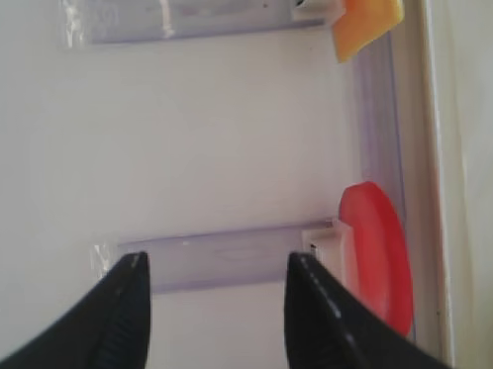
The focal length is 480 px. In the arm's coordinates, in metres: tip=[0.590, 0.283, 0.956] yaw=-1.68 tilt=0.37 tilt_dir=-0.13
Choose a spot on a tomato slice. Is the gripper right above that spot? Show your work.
Tomato slice: pixel (367, 211)
Where the gripper would land: (212, 205)
Gap right in the picture ~ 0.073 m
Gap up in the picture ~ 0.003 m
Picture right, in the arm's axes = (cos(yaw), sin(yaw)) = (cos(-1.68), sin(-1.68)) = (-0.109, -0.994)
Picture up, in the arm's axes = (-sin(yaw), cos(yaw)) = (0.994, -0.109)
Move = gap right * picture right + gap up * picture up = 0.073 * (-0.109, -0.994) + 0.003 * (0.994, -0.109) = (-0.005, -0.073) m
New position = tip + move = (0.590, 0.283) + (-0.005, -0.073) = (0.585, 0.210) m
Distance to move = sqrt((-0.005)**2 + (-0.073)**2) = 0.073 m
Lined up (within 0.02 m)? 0.073 >= 0.02, so no
